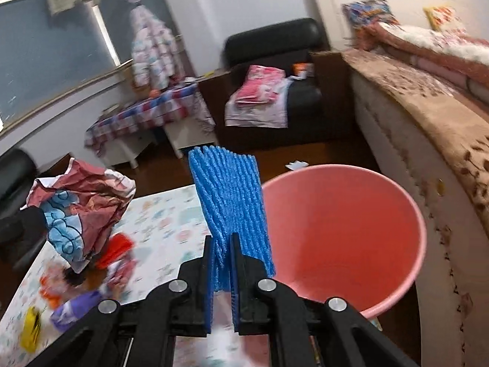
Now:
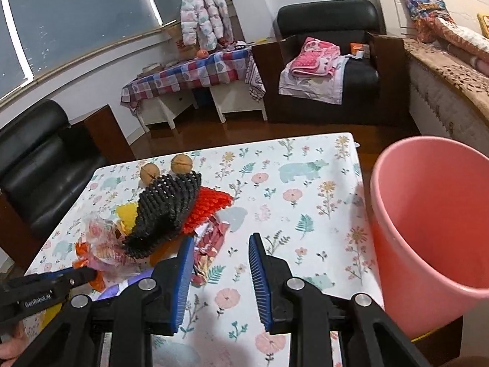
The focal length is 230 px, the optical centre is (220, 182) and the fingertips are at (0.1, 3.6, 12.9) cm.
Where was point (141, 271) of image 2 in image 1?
[80, 297]
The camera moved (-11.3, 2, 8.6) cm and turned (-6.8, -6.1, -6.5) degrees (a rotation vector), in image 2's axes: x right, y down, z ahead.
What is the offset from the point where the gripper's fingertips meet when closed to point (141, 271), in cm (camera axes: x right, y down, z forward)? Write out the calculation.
In image 1: (80, 297)
Lens distortion: too large to triangulate
Estimated depth ≈ 22.2 cm
Right of the camera ≈ -8.5 cm
Down from the camera ≈ 9.5 cm
From the fingertips = (right, down, depth) - fingertips = (-8.5, 9.5, 22.2) - (0.1, 3.6, 12.9) = (-8.6, 5.9, 9.3) cm
Would the fingertips close on that exact spot? no
